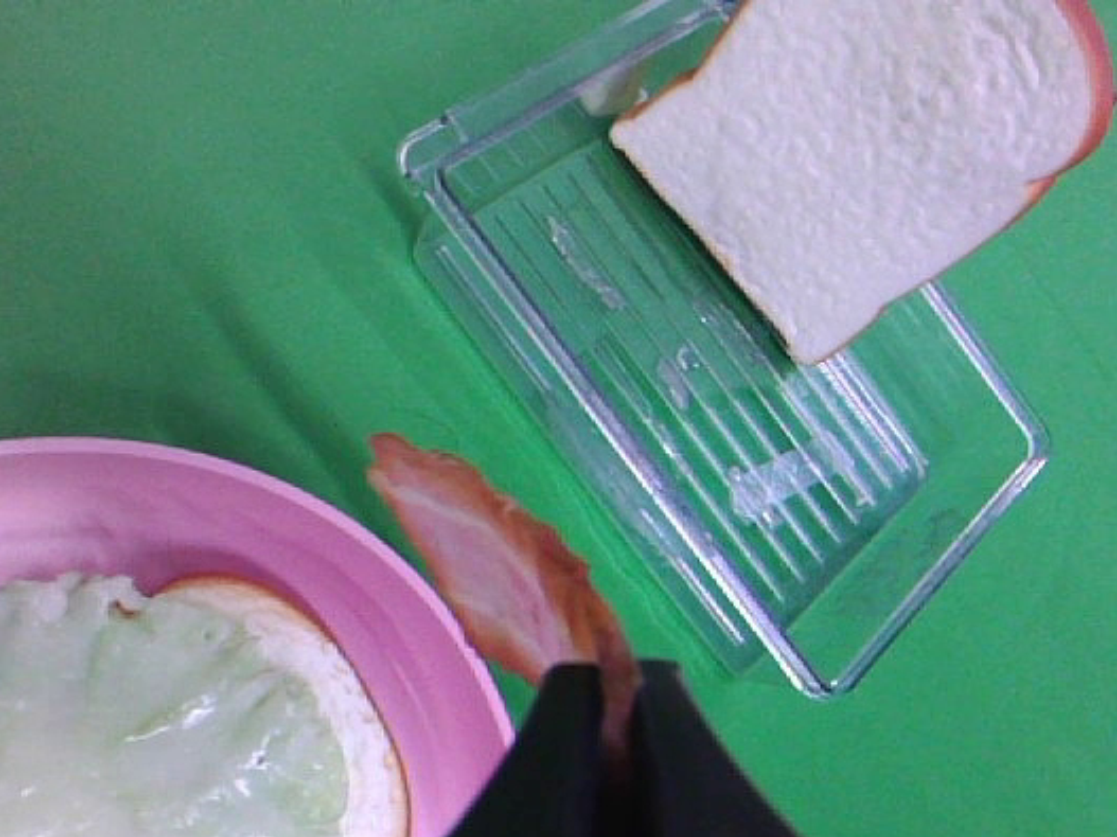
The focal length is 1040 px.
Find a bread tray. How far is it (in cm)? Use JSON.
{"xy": [800, 503], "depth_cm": 36.2}
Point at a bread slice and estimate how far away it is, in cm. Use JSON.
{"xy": [850, 143], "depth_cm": 31.2}
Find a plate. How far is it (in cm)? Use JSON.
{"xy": [26, 507], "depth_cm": 24.9}
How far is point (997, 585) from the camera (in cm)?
39.6
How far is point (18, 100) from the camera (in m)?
0.284
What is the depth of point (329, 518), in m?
0.259
